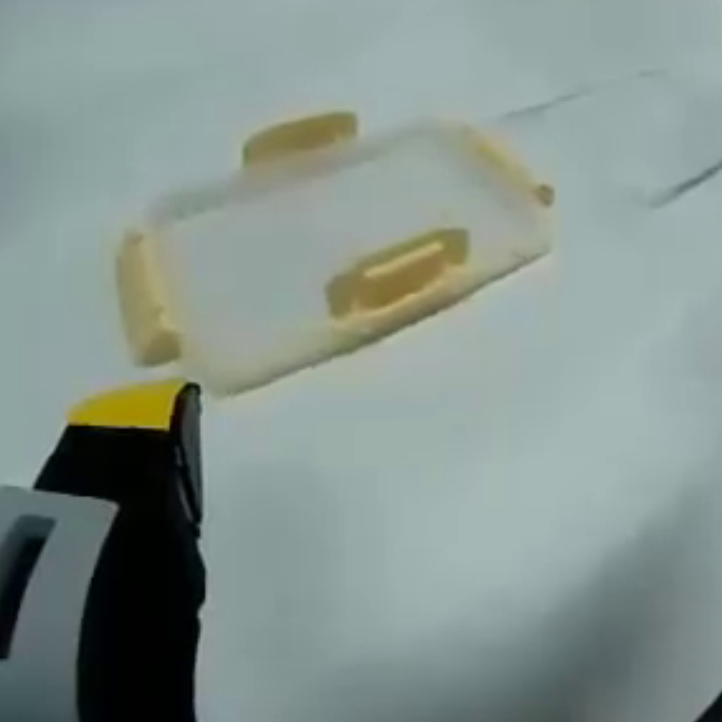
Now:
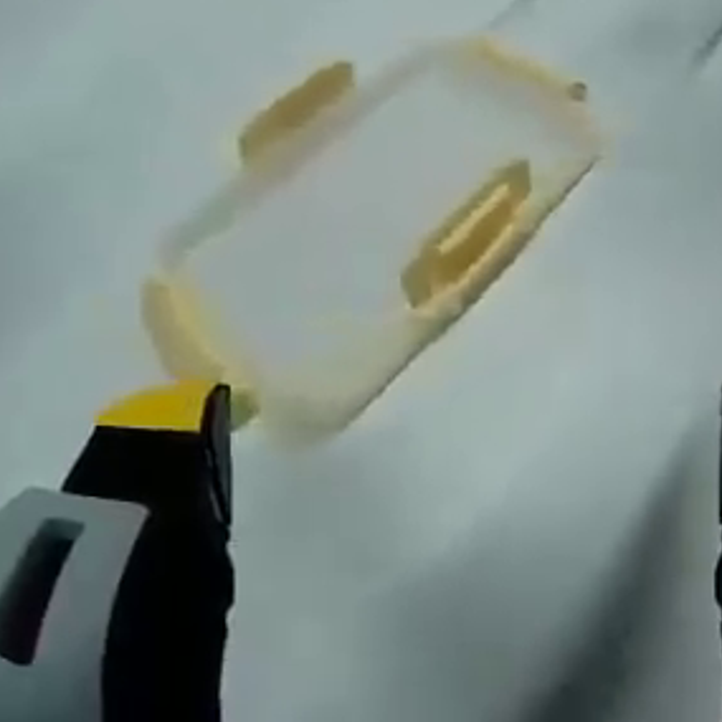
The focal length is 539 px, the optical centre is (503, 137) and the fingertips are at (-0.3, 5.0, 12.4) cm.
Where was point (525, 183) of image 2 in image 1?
[462, 249]
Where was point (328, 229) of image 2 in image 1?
[292, 240]
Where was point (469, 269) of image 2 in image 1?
[392, 304]
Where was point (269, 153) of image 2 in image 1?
[266, 166]
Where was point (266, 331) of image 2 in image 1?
[211, 300]
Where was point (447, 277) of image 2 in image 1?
[369, 302]
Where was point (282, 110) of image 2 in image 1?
[288, 133]
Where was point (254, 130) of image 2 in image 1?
[259, 142]
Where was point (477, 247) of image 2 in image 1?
[403, 287]
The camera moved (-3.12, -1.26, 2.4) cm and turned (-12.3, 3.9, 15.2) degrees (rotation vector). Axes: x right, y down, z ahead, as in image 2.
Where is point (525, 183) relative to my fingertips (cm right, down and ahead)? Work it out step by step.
Match in image 1: (462, 249)
Lens distortion: small
Corrected for the turn = (462, 249) rotated by (12.3, -3.9, -15.2) degrees = (442, 145)
Disparity in x = 442 - 525 = -83 px
Pixels from centre = 442 - 503 = -61 px
Depth = (focal length · move right - pixels from centre · move ahead) / disparity = (539 · (-3.12) - (-61) · 2.4) / (-83) = (-1681.68 - (-146.4)) / (-83) = -1535.28 / (-83) = 18.5 cm
Right of the camera = (x - centre x) · depth / focal length = (525 - 503) · 18.5 / 539 = 0.8 cm
Down from the camera = (y - centre y) · depth / focal length = (183 - 137) · 18.5 / 539 = 1.6 cm
Offset = (right, down, depth) - fingertips = (0.8, 1.6, 18.5) - (-0.3, 5.0, 12.4) = (1.1, -3.4, 6.1) cm
Between the fingers? no
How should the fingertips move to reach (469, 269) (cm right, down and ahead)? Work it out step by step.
Match in image 1: (392, 304)
Lens distortion: small
Corrected for the turn = (392, 304) rotated by (12.3, -3.9, -15.2) degrees = (391, 213)
Disparity in x = 391 - 469 = -78 px
Pixels from centre = 391 - 503 = -112 px
Depth = (focal length · move right - pixels from centre · move ahead) / disparity = (539 · (-3.12) - (-112) · 2.4) / (-78) = (-1681.68 - (-268.8)) / (-78) = -1412.88 / (-78) = 18.1 cm
Right of the camera = (x - centre x) · depth / focal length = (469 - 503) · 18.1 / 539 = -1.1 cm
Down from the camera = (y - centre y) · depth / focal length = (269 - 137) · 18.1 / 539 = 4.4 cm
Offset = (right, down, depth) - fingertips = (-1.1, 4.4, 18.1) - (-0.3, 5.0, 12.4) = (-0.8, -0.6, 5.7) cm
Between the fingers? no
